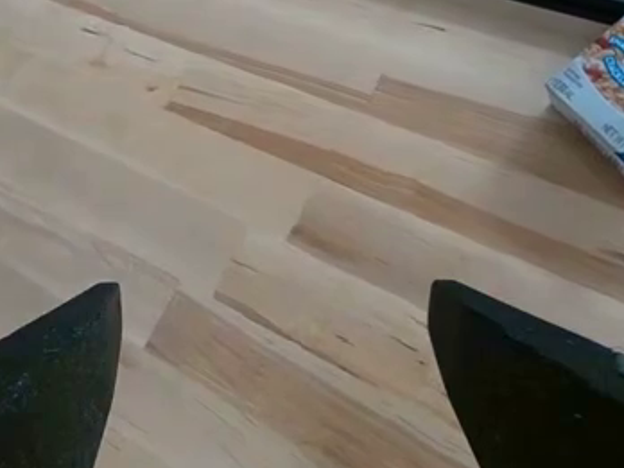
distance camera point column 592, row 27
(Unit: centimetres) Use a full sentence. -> The distance between the lens and point column 592, row 27 is 34.0 centimetres.
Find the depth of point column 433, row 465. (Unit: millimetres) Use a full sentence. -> From the viewpoint of this photo, point column 433, row 465 is 293 millimetres away.
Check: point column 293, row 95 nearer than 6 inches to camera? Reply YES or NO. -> NO
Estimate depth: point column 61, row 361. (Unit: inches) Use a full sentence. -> The distance between the lens and point column 61, row 361 is 2.9 inches.
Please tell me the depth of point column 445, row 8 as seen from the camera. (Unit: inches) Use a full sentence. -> The camera is separated from point column 445, row 8 by 14.0 inches.
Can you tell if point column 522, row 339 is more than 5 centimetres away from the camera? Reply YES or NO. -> YES
